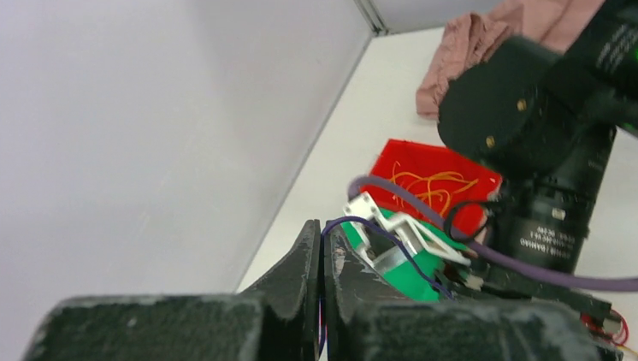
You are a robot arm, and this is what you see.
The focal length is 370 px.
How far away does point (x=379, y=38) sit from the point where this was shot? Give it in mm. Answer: The camera is separated from point (x=379, y=38) by 923 mm.
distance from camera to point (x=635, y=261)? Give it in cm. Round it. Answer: The camera is separated from point (x=635, y=261) by 41 cm.
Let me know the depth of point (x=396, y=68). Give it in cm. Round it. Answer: The depth of point (x=396, y=68) is 83 cm.
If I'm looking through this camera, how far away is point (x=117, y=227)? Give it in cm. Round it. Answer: The distance from the camera to point (x=117, y=227) is 61 cm.
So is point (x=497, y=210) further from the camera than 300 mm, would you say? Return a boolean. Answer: False
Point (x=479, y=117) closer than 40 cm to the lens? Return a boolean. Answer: True
